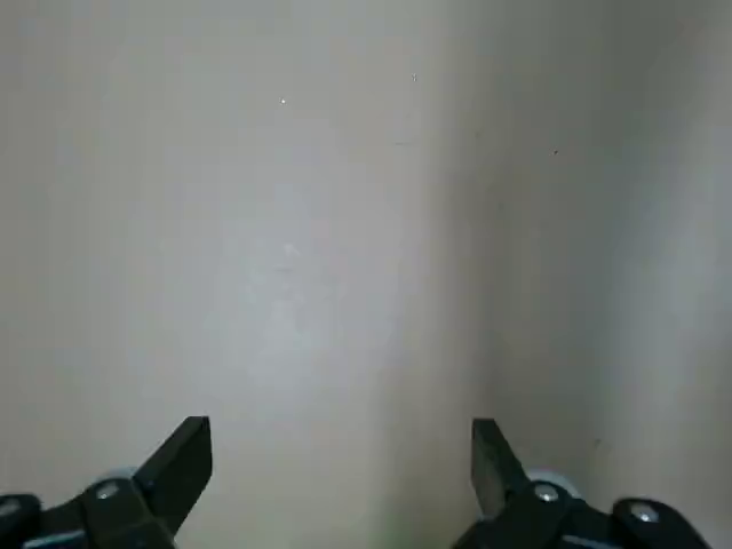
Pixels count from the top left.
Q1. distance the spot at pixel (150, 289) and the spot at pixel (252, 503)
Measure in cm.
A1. Approximately 34.2 cm

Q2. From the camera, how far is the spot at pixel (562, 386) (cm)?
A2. Approximately 59.0 cm

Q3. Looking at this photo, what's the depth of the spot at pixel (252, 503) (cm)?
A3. Approximately 64.7 cm

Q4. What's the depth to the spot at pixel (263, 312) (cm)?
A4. Approximately 58.7 cm

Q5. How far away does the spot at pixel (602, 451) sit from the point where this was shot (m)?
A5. Approximately 0.607 m

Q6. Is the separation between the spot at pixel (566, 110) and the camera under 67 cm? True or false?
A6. True

